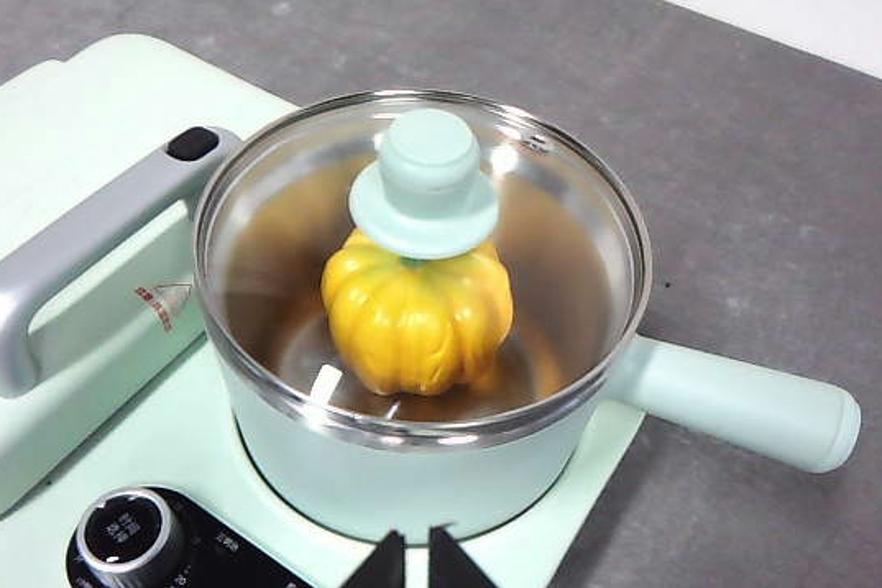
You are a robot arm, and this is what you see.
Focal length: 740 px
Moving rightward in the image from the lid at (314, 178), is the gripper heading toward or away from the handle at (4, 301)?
away from
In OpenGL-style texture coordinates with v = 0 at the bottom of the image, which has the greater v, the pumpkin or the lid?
the lid
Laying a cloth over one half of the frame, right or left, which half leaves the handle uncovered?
right
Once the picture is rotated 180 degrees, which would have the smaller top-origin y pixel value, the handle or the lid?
the handle
